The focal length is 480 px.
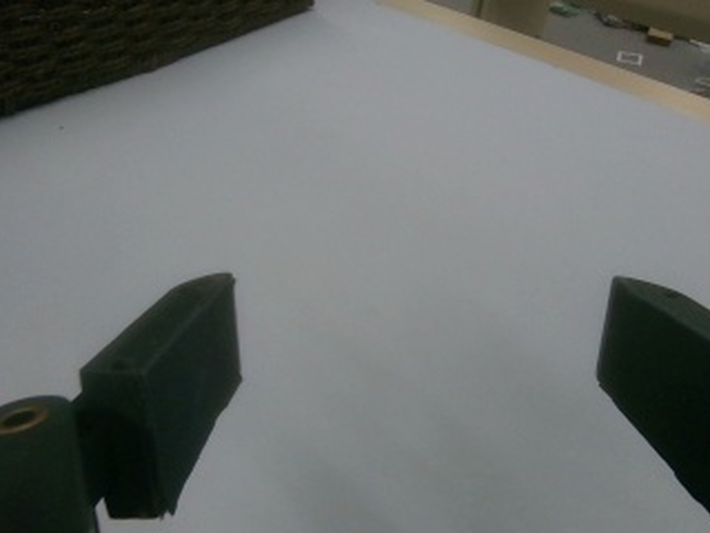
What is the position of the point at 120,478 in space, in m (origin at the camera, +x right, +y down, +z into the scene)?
(-0.033, 0.030, 0.070)

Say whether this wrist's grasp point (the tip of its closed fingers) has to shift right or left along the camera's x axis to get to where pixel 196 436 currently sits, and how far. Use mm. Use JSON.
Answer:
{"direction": "left", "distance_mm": 39}

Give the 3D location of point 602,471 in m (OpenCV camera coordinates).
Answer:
(0.093, 0.077, 0.176)

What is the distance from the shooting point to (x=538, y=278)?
0.240 m

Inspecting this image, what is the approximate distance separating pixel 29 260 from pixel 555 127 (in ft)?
1.088

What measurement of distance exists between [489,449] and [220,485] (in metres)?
0.099

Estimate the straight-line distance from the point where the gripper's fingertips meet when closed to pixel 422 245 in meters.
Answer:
0.145

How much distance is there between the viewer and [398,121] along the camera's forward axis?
0.337 m

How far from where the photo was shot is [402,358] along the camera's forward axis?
0.207 meters

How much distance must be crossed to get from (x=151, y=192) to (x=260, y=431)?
163 mm

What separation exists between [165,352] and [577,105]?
0.374 metres

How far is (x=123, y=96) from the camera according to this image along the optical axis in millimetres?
353

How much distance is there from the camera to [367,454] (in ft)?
0.588

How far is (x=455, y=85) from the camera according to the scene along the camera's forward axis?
375 mm

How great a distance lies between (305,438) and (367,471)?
0.087 feet

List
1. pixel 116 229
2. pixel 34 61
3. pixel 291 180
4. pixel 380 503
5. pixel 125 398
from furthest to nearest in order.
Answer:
pixel 34 61 → pixel 291 180 → pixel 116 229 → pixel 380 503 → pixel 125 398

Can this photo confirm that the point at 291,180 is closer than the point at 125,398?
No

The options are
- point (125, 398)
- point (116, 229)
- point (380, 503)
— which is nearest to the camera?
point (125, 398)

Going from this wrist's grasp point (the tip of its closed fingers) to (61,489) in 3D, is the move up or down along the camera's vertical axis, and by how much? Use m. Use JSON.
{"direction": "down", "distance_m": 0.017}

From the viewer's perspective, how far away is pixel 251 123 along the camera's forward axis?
33.0 centimetres

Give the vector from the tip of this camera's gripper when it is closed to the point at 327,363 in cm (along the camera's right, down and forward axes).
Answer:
(-2.5, 3.4, 9.3)

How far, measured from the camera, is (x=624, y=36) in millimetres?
2125

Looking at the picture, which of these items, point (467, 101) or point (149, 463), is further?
point (467, 101)

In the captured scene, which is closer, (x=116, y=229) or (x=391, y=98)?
(x=116, y=229)

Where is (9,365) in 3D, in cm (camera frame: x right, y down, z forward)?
(-14.1, 4.1, 20.2)

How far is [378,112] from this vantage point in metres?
0.344

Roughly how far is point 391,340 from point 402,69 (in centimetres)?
26.2
